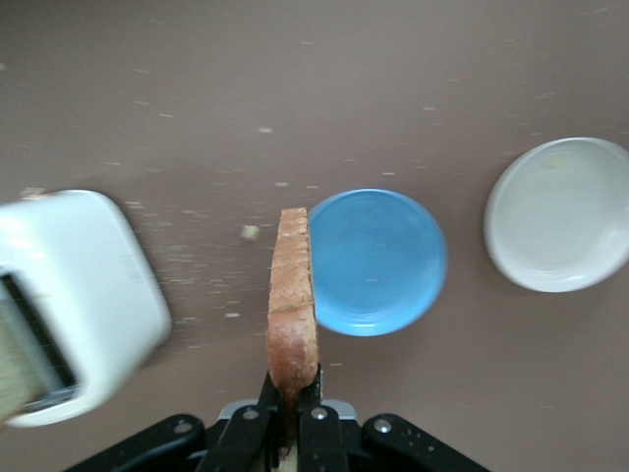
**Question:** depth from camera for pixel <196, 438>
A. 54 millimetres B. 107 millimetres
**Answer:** B

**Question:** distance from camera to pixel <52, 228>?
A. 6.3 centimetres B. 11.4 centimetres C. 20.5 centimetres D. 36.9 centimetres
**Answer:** D

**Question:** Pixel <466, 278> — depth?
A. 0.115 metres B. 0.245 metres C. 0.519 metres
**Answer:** C

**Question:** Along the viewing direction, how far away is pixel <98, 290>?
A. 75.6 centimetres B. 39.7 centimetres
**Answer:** B

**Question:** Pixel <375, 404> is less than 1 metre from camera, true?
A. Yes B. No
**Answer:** A

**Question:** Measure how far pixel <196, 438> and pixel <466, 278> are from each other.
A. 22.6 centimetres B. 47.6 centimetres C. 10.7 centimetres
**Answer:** B

